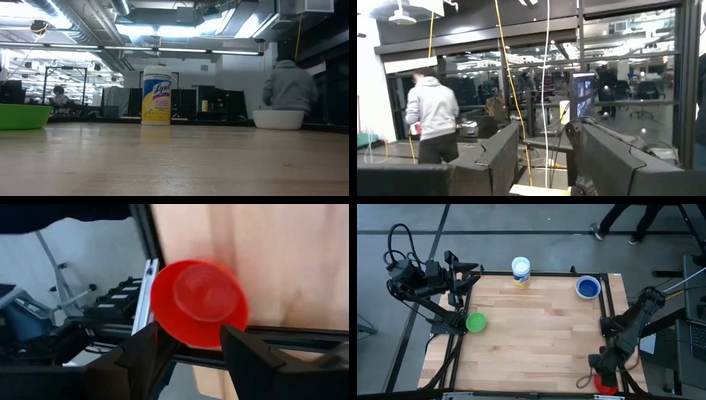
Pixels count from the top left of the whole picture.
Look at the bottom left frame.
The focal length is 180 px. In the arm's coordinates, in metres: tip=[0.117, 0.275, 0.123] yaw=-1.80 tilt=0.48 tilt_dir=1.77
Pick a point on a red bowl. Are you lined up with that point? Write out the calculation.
Red bowl: at (199, 302)
Spot straight below the gripper: (230, 266)
Error right in the image ≈ -0.033 m
Error up in the image ≈ -0.058 m
Image right, in the arm's axes = (cos(yaw), sin(yaw)) = (cos(-1.80), sin(-1.80)) = (-0.227, -0.974)
Image up, in the arm's axes = (-sin(yaw), cos(yaw)) = (0.974, -0.227)
Move = error right × image right + error up × image up = -0.033 × (-0.227, -0.974) + (-0.058) × (0.974, -0.227) = (-0.049, 0.045) m
Goal = tip + move = (0.117, 0.275) + (-0.049, 0.045) = (0.068, 0.320) m
Distance to move = √((-0.049)² + 0.045²) = 0.067 m
Lined up (within 0.02 m)? 0.067 ≥ 0.02, so no
